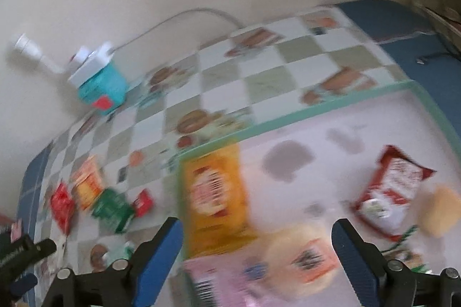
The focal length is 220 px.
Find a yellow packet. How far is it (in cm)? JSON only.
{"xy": [218, 227], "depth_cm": 17.0}
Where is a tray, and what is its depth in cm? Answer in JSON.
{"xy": [336, 140], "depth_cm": 22.2}
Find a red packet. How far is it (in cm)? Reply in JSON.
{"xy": [397, 179], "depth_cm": 16.0}
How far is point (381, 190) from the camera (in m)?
0.160
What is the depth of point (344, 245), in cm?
9.0
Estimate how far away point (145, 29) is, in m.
0.332
